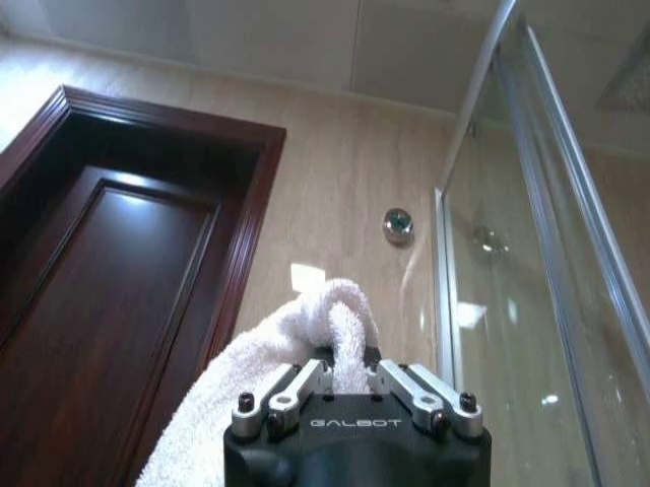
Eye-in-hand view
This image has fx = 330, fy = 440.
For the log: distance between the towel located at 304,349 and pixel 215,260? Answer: I get 0.869m.
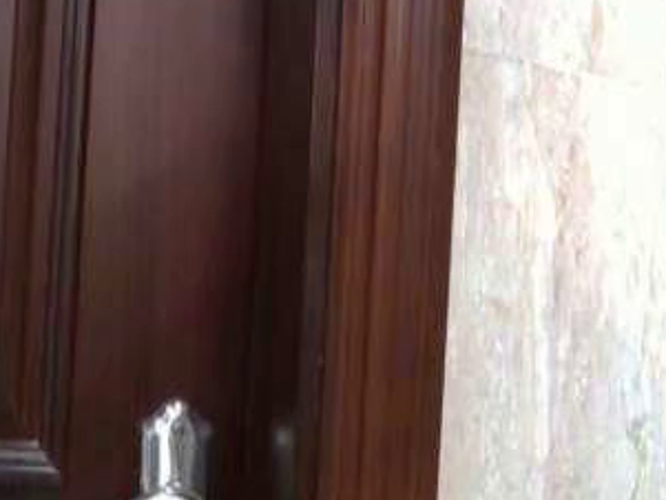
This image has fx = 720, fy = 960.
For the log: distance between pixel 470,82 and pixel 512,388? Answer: I get 0.129m.
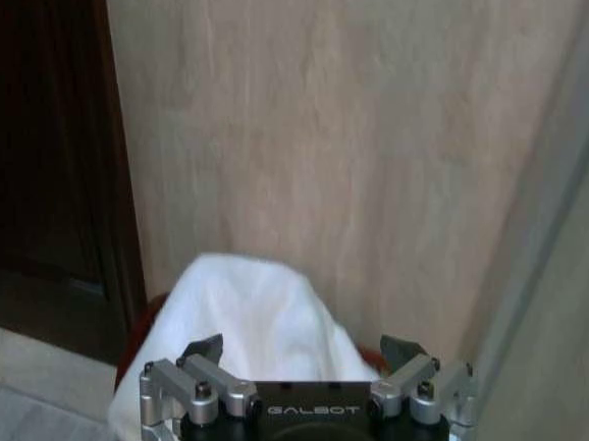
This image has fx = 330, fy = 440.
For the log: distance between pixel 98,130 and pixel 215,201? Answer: I get 0.168m.
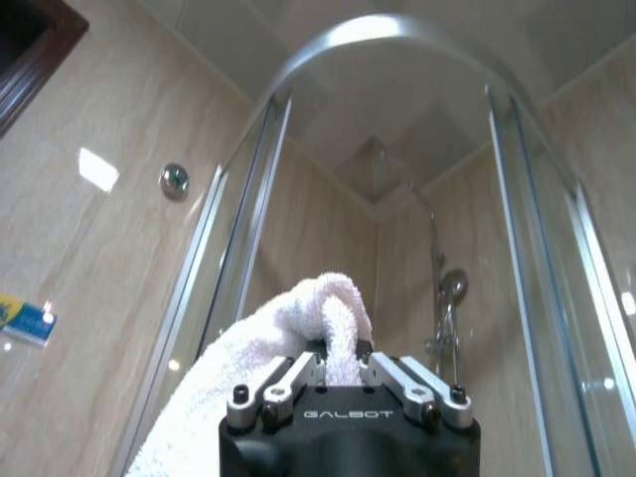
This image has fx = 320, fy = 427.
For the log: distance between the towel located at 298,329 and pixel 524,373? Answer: I get 0.948m.
